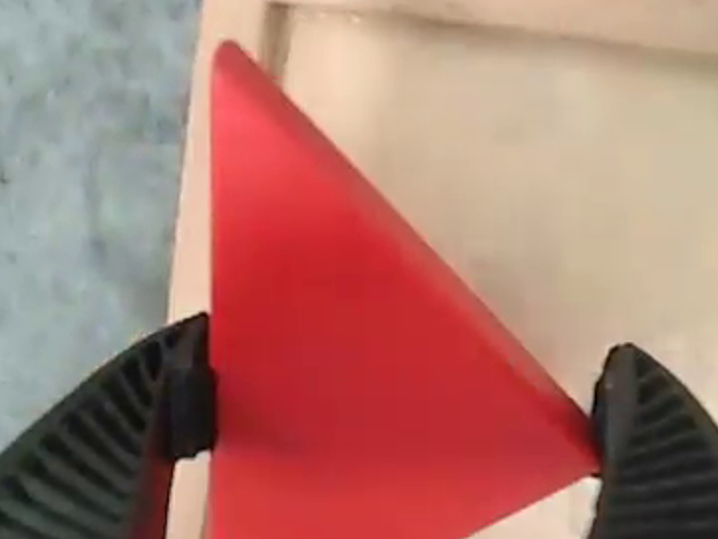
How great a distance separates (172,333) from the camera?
115 millimetres

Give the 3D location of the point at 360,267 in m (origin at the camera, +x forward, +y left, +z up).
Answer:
(0.104, 0.000, 0.000)

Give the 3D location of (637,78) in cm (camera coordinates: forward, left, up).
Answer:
(12.8, -4.0, 2.7)

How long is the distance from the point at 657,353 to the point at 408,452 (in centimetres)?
4.6

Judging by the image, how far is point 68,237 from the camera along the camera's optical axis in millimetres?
150

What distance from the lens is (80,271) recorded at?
5.94 inches

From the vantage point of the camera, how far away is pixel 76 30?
0.14 metres

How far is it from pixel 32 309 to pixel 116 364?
0.05 metres

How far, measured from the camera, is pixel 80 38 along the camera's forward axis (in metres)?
0.14

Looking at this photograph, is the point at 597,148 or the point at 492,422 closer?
the point at 492,422

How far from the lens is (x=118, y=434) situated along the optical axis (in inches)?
3.90

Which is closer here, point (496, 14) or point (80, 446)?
point (80, 446)

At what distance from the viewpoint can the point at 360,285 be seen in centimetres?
10.5

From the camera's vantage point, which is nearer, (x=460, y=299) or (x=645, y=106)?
(x=460, y=299)

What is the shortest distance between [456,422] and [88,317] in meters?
0.07

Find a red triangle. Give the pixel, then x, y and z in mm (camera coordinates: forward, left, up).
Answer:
[343, 446], at (115, 2, -22)

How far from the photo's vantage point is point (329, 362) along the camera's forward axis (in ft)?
0.36
